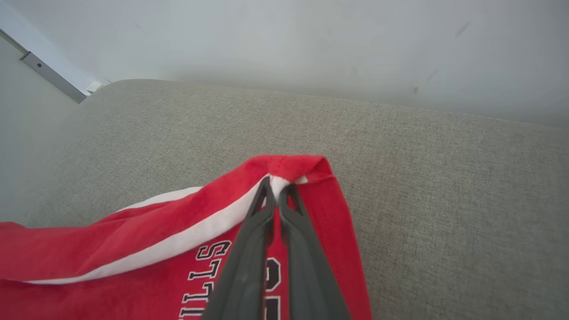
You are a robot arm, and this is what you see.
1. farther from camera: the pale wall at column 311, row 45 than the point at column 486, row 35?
Yes.
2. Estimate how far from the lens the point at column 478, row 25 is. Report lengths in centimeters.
18.5 centimeters.
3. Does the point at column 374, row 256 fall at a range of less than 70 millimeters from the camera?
No.
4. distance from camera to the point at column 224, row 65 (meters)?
0.355 meters.
